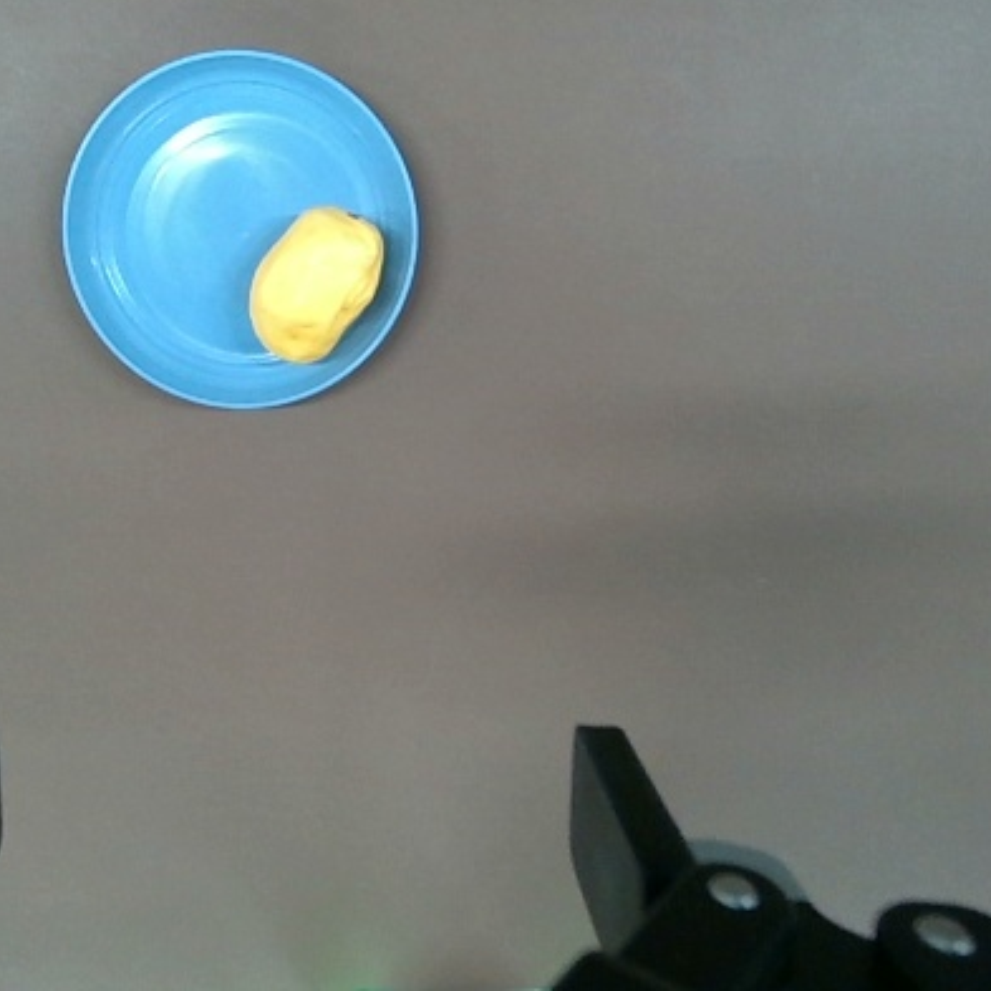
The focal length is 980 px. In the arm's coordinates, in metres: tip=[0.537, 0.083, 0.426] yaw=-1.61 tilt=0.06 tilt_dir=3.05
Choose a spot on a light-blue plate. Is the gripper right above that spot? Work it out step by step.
Light-blue plate: at (205, 160)
Where the gripper would land: (335, 371)
Offset right in the picture ≈ -0.072 m
Offset up in the picture ≈ 0.121 m
Picture right, in the arm's axes = (cos(yaw), sin(yaw)) = (cos(-1.61), sin(-1.61)) = (-0.039, -0.999)
Picture up, in the arm's axes = (-sin(yaw), cos(yaw)) = (0.999, -0.039)
Move = offset right × picture right + offset up × picture up = -0.072 × (-0.039, -0.999) + 0.121 × (0.999, -0.039) = (0.124, 0.067) m
New position = tip + move = (0.537, 0.083) + (0.124, 0.067) = (0.661, 0.150) m
Distance to move = √(0.124² + 0.067²) = 0.141 m
Lined up (within 0.02 m)? 0.141 ≥ 0.02, so no
